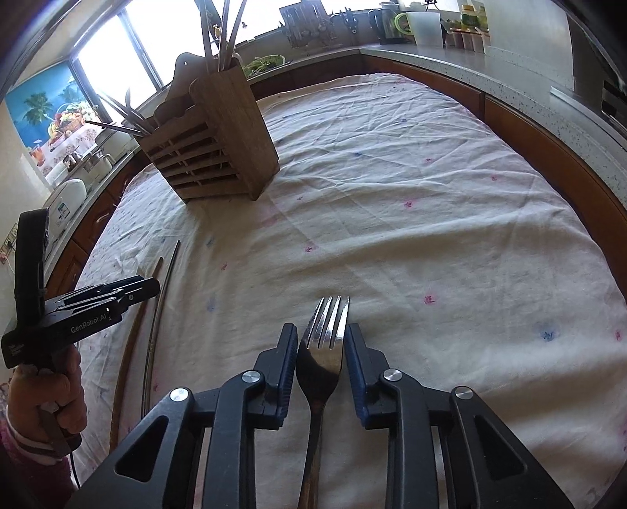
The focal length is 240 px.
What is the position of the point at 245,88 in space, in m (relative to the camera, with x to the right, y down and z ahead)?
(-0.072, -0.178, 0.181)

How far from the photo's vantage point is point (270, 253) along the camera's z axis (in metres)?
0.182

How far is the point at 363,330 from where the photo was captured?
0.416 ft

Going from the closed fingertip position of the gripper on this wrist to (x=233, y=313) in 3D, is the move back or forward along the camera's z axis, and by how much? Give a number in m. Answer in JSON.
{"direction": "forward", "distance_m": 0.031}

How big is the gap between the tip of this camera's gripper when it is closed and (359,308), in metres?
0.027

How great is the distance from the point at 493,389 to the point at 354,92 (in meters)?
0.489

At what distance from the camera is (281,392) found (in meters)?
0.075

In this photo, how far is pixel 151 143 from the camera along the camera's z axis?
0.670ft

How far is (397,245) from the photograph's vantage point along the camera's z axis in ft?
0.495

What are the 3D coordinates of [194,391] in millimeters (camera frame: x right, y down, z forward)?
(-83, 82, 132)

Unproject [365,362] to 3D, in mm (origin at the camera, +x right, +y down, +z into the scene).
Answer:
(19, 37, 88)

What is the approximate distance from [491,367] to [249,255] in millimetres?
182

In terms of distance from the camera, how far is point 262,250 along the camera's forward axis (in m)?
0.187

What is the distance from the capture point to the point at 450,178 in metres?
0.170

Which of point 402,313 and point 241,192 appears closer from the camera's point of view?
point 402,313

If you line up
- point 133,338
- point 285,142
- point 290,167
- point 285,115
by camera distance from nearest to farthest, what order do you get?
1. point 133,338
2. point 290,167
3. point 285,142
4. point 285,115

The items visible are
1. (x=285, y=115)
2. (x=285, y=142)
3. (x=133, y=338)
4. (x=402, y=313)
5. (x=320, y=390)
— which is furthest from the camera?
(x=285, y=115)

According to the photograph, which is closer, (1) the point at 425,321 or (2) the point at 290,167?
(1) the point at 425,321

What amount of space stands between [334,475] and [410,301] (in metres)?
0.102

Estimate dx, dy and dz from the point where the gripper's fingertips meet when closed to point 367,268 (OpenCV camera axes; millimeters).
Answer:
(30, -37, 19)

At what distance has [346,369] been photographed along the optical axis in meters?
0.116

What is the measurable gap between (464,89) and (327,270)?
16.92 inches

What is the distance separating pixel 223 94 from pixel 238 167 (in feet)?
0.247

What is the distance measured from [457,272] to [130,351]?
0.907ft

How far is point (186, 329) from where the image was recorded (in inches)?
6.47

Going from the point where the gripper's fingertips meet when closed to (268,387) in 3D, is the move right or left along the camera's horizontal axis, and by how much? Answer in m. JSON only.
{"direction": "left", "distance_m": 0.019}

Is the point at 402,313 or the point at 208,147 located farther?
the point at 208,147
